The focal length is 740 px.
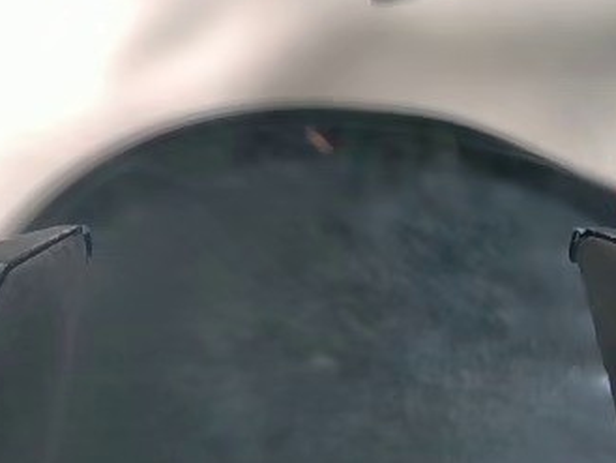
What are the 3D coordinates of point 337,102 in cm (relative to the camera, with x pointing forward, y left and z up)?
(27.5, -1.1, 4.9)

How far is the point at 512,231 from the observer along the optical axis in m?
0.230

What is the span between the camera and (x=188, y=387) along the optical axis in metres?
0.193

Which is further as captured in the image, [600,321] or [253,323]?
[253,323]

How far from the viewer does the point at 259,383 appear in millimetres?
195

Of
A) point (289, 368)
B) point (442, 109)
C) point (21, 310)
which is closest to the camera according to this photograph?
point (21, 310)

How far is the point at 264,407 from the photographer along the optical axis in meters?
0.191

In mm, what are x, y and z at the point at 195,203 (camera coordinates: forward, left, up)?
(237, 36, 9)

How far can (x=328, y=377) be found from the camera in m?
0.197

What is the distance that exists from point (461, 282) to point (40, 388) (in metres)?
0.155

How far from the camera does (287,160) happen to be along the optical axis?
9.91 inches

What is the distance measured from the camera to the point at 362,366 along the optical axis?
198mm

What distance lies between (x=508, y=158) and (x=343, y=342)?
0.310ft

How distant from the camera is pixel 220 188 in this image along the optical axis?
0.242 meters

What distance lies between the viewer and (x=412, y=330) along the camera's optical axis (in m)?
0.206

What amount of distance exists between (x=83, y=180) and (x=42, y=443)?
0.580ft

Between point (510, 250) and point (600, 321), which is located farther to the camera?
point (510, 250)

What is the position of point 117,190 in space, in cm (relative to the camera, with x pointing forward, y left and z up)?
(24.2, 6.3, 1.4)

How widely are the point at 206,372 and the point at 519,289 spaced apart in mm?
92

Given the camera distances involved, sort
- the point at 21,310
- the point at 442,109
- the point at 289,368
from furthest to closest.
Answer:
the point at 442,109 → the point at 289,368 → the point at 21,310

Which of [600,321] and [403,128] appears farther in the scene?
[403,128]

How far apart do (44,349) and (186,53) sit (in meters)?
0.235

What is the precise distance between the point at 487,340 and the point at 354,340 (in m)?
0.036
